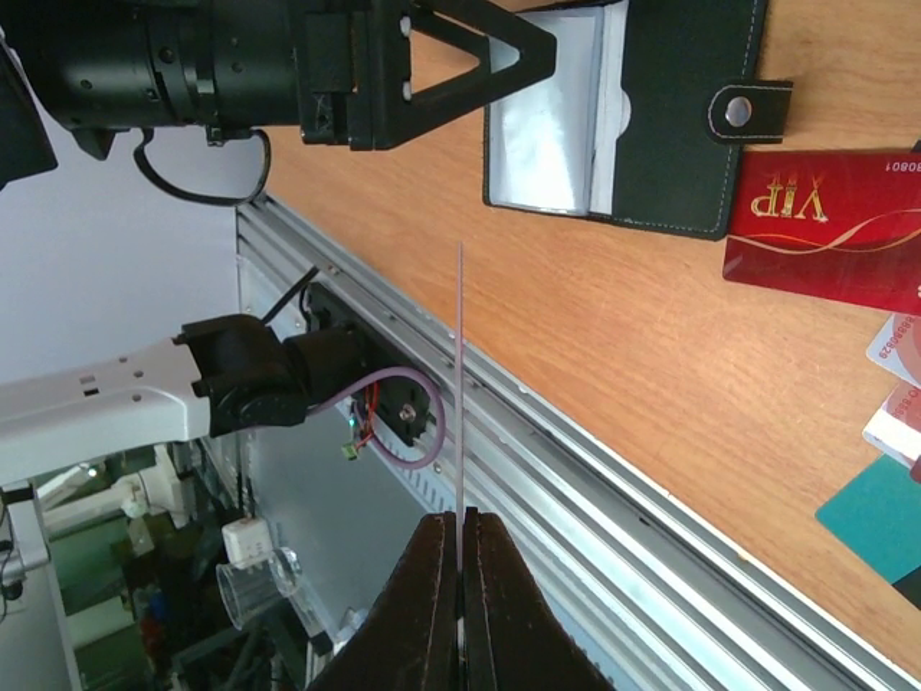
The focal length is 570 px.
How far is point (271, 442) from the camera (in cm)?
79.1
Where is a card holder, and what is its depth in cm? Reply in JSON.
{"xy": [669, 100], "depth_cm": 24.2}
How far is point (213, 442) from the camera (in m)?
1.086
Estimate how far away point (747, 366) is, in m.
0.248
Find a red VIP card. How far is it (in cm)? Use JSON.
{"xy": [826, 223], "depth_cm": 21.0}
